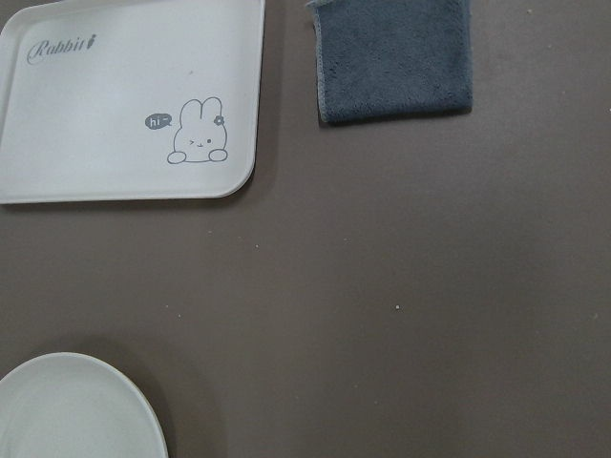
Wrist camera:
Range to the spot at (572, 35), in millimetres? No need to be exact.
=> 338 mm
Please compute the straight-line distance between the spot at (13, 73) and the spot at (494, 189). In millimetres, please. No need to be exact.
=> 504 mm
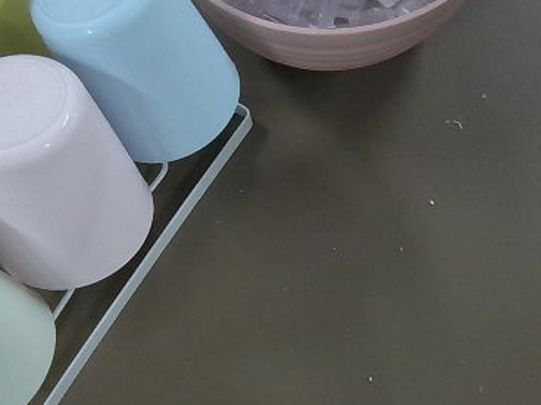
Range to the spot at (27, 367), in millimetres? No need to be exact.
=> 290 mm
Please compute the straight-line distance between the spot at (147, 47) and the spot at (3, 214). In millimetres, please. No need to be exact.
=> 88 mm
